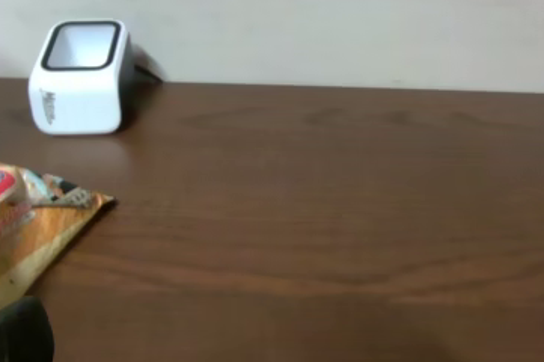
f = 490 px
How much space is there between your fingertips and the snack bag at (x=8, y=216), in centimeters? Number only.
27.7
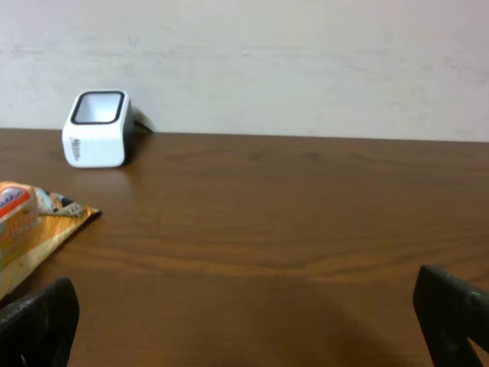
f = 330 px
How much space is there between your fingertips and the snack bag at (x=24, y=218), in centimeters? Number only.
29.1
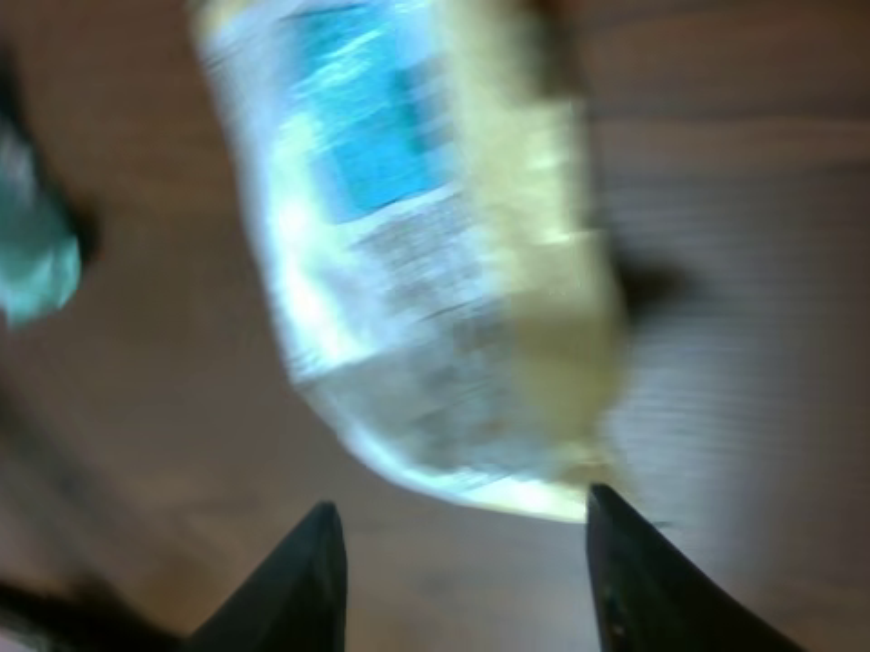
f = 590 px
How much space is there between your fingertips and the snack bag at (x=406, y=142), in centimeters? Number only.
11.5
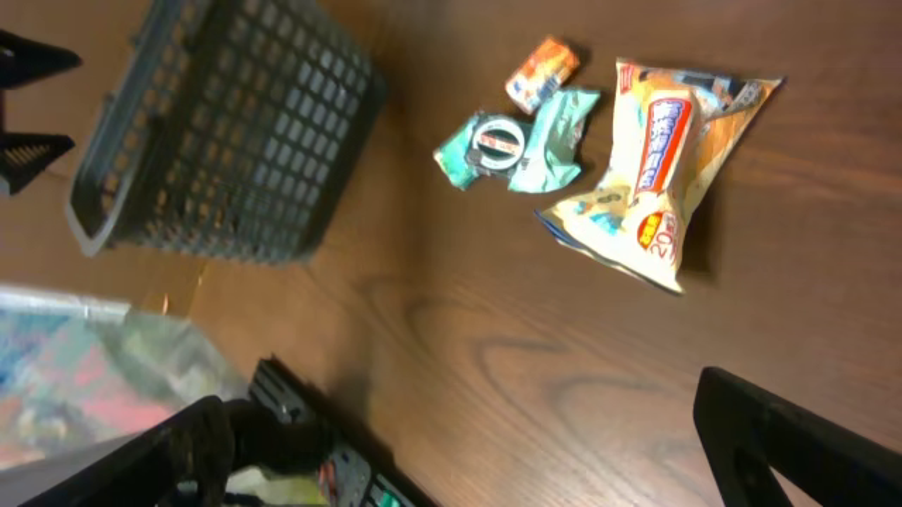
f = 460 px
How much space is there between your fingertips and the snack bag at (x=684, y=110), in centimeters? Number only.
34.6
